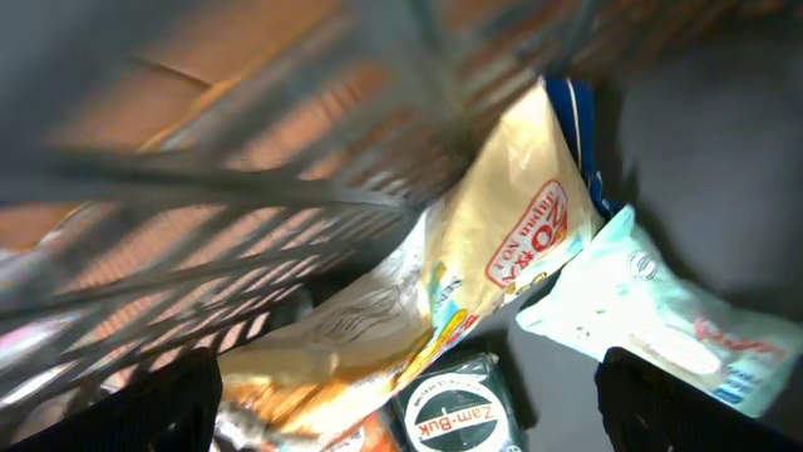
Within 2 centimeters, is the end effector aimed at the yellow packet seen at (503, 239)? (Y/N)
N
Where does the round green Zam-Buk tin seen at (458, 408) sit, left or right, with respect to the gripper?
right
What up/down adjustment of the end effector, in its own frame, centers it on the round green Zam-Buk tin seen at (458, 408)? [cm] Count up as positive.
-11.8
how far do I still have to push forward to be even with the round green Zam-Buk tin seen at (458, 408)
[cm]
8.8
